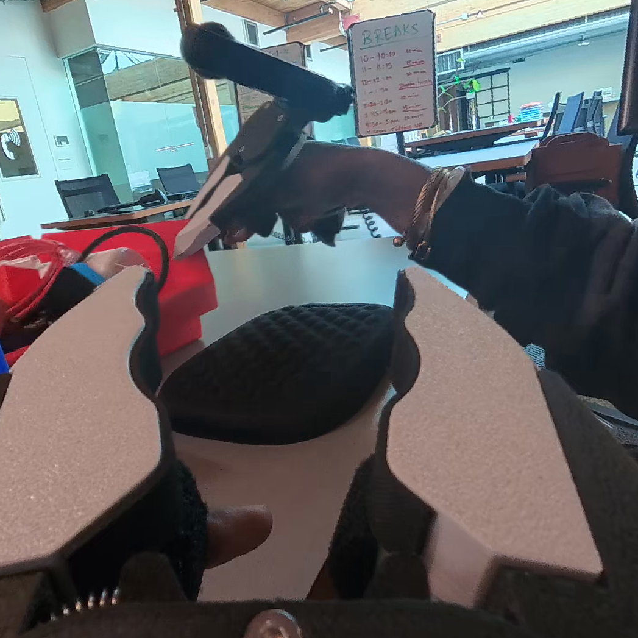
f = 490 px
Which object has the greater depth, pixel [164, 200] or pixel [251, 389]? Answer: Pixel [164, 200].
In this image, which is closer: pixel [320, 296] or pixel [150, 526]? Answer: Pixel [150, 526].
Depth of pixel [465, 234] from the viewer? Answer: 362 mm.
Depth to pixel [390, 240], please. Answer: 739 mm.
